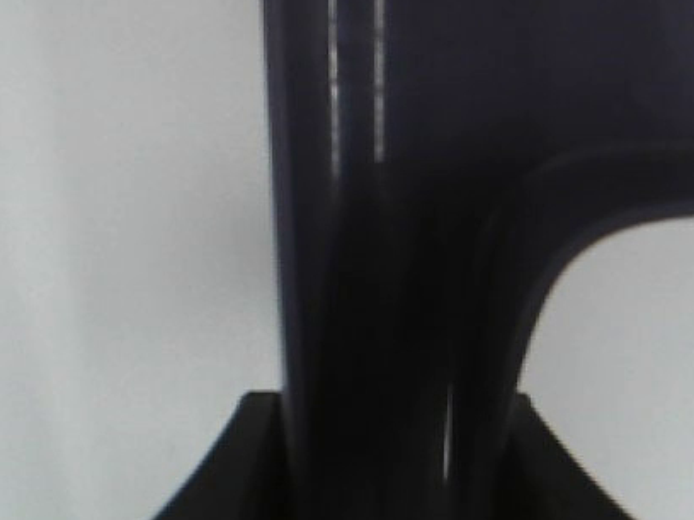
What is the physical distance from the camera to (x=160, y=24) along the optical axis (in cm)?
19.0

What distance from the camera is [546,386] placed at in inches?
8.30

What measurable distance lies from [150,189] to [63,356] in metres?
0.047

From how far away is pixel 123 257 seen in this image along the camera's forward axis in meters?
0.202

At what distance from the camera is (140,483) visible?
0.215m

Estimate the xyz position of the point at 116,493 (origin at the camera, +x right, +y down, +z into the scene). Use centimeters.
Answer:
(-5.8, 5.9, 21.6)

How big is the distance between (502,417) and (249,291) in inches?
4.17

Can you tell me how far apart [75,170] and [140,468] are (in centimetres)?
7.6

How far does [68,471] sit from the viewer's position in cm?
21.5

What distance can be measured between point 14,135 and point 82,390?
0.207 ft

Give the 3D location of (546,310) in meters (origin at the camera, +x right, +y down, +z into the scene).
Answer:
(0.049, 0.012, 0.206)

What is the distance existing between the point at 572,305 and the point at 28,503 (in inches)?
5.69

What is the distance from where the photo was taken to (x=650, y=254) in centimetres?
20.3

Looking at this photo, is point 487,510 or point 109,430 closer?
point 487,510

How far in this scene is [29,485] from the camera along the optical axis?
0.215m

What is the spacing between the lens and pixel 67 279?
0.203m

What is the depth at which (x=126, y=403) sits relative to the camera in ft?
0.691

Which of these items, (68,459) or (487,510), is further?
(68,459)

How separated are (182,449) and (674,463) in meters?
0.125

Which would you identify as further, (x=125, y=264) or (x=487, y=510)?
(x=125, y=264)

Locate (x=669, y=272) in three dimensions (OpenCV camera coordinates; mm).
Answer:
(79, 3, 204)
